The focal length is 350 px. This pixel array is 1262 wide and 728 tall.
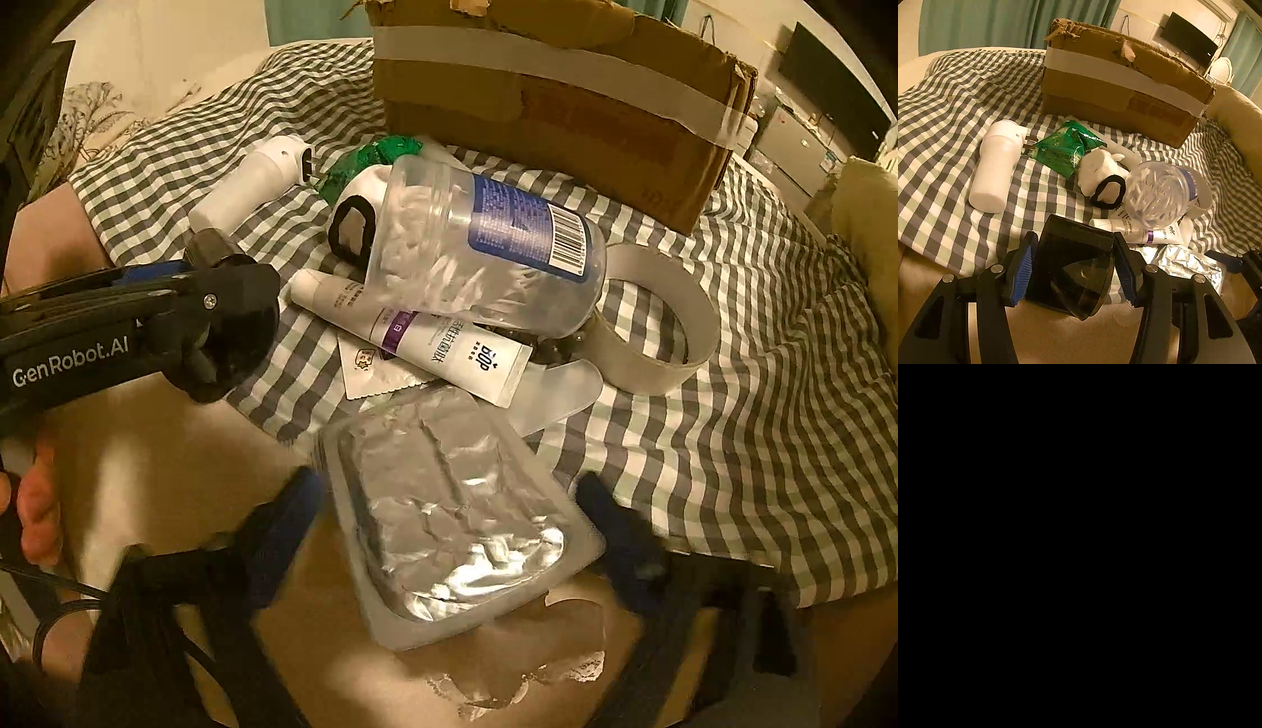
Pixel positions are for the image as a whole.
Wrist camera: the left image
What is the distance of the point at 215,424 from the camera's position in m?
0.138

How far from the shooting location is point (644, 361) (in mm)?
132

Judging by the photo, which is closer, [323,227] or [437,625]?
[437,625]

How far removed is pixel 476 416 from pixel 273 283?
0.095 m

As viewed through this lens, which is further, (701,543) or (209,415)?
(209,415)

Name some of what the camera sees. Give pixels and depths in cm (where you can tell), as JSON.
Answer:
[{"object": "silver foil pack", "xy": [455, 521], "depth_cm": 9.2}, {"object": "white tube", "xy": [437, 341], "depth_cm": 14.1}, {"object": "white tape ring", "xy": [663, 319]}]

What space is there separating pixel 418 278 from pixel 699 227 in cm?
25.3

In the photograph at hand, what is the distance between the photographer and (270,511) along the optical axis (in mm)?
78

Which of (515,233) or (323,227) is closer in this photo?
(515,233)

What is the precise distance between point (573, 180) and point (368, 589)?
0.866 feet

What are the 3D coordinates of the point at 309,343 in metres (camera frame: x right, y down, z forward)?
(-0.065, -0.015, 0.154)

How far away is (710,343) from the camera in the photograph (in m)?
0.139

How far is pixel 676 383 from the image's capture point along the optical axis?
142mm

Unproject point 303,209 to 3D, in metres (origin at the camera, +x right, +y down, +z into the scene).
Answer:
(-0.096, -0.112, 0.198)

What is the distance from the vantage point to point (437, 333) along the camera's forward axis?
142mm

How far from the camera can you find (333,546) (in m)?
0.119

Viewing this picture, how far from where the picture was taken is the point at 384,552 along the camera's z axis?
0.086 m

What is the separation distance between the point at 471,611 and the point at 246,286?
0.418ft
